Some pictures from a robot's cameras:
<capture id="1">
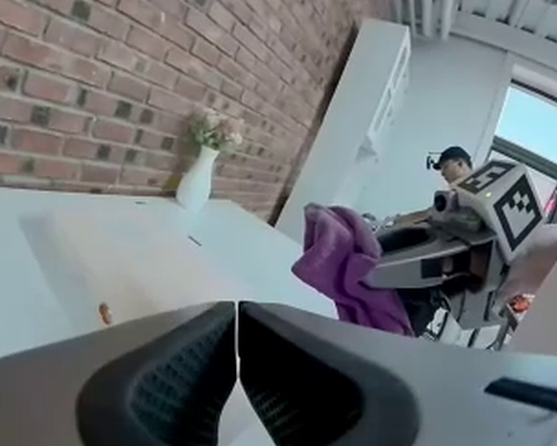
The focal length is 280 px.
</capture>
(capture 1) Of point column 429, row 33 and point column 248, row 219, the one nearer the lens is point column 248, row 219.
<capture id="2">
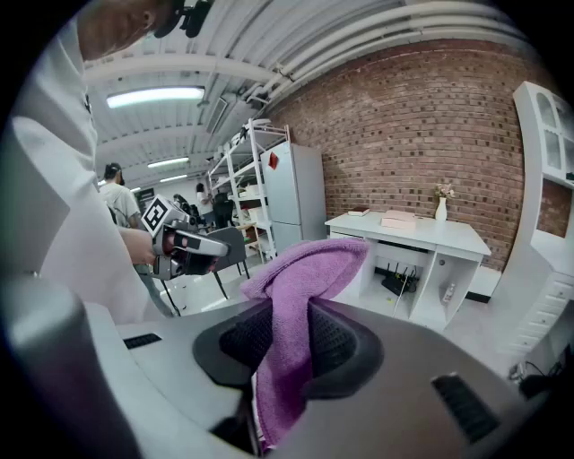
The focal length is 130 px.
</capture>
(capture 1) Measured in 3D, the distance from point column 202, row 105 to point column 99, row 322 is 27.8 in.
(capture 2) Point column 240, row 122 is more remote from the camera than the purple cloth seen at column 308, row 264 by 87.4 in.
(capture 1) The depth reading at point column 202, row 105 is 32.0 in.
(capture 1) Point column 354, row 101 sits 57.4 in from the camera.
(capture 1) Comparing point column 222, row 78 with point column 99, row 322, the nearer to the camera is point column 99, row 322.
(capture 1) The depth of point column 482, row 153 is 90.0 in.
